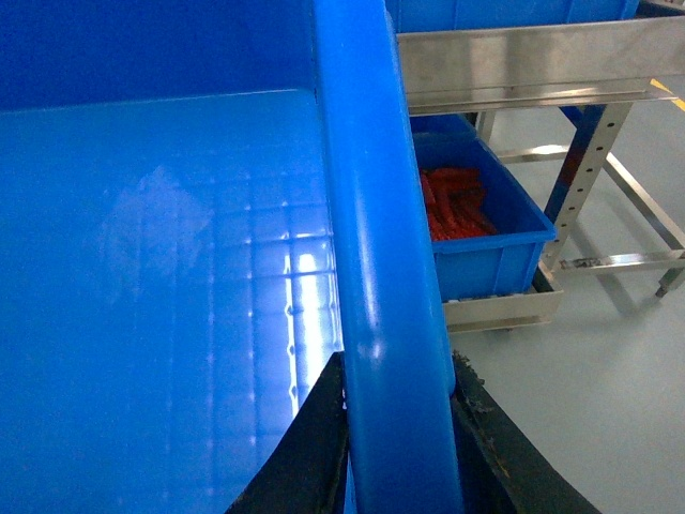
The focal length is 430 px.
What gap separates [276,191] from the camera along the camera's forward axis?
25.8 centimetres

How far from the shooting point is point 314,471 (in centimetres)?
6.4

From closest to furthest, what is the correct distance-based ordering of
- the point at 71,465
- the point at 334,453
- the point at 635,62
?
1. the point at 334,453
2. the point at 71,465
3. the point at 635,62

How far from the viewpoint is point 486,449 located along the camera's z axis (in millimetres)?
68

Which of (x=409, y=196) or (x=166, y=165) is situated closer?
(x=409, y=196)

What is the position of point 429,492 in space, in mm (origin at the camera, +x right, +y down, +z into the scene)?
(12, 36, 68)

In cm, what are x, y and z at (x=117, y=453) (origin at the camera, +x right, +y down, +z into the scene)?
(-11.5, 9.3, 20.9)

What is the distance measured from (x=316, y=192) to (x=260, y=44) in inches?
3.95

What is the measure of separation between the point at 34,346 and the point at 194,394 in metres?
0.09

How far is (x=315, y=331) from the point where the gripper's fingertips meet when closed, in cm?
13.4

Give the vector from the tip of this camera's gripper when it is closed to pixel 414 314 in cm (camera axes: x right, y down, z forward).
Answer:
(0.2, -1.5, -2.8)

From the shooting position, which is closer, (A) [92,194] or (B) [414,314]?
(B) [414,314]

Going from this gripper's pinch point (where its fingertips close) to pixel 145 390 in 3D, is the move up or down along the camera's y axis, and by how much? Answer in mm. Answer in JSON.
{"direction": "down", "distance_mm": 42}

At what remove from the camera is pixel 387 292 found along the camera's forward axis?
0.242 feet

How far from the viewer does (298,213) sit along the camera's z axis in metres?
0.25

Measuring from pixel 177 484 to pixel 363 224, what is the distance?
7.48 inches

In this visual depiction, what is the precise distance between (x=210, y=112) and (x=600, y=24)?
50.9 centimetres

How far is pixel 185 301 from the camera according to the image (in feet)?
0.77

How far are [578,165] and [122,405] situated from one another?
0.88m

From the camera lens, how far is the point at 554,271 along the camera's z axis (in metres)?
1.01

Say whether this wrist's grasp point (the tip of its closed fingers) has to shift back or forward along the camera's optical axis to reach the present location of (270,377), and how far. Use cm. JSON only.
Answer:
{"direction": "forward", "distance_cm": 12.1}

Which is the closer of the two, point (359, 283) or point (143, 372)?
point (359, 283)

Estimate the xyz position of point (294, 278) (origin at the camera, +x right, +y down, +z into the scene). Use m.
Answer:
(-0.032, 0.007, 0.241)

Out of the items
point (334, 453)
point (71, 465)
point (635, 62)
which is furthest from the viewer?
point (635, 62)

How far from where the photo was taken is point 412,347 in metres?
0.07

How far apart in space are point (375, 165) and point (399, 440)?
0.05 m

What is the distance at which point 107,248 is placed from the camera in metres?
0.24
